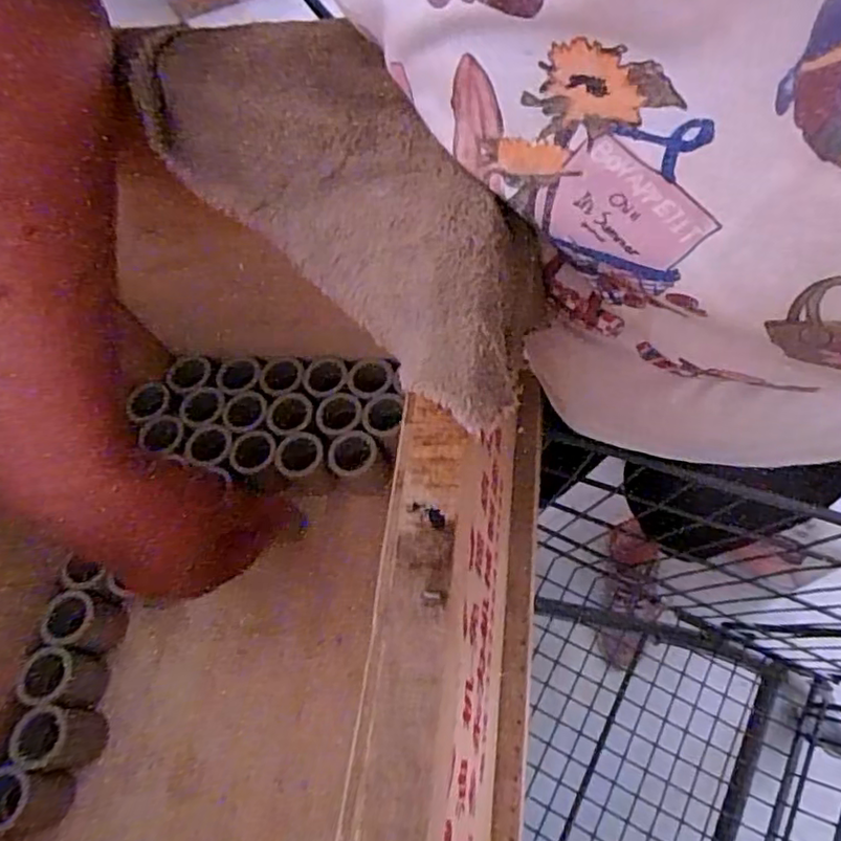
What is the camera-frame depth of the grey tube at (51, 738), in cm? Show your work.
Edges: (8, 738), (107, 738)
Actual span parallel to the image plane ≈ 5.6 cm
Span in the image = 107 - 8 = 99 px
Focal length ≈ 650 px
Depth = focal length · actual span / span in the image = 650 · 5.6 / 99 = 36.8 cm
